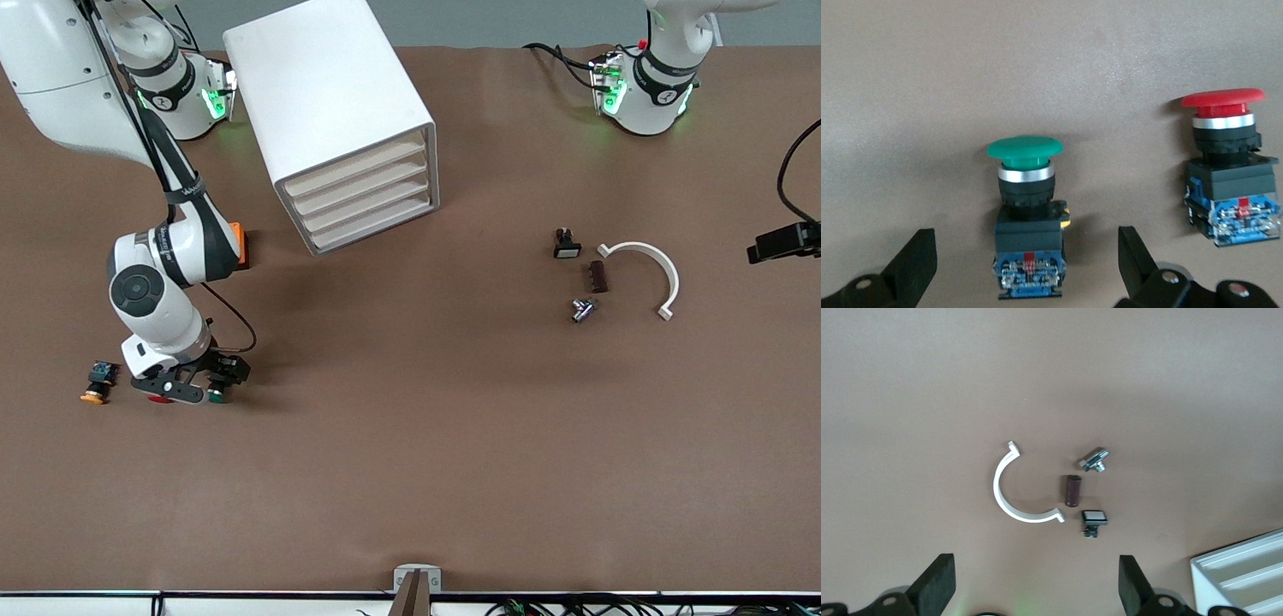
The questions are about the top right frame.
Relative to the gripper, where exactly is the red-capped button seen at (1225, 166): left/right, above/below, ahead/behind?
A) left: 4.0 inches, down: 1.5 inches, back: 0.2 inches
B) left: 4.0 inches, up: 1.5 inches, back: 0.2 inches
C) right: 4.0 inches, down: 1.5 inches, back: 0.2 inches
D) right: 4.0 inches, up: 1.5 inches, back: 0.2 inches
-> D)
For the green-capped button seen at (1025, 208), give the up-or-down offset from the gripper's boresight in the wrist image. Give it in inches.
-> Up: 0.7 inches.
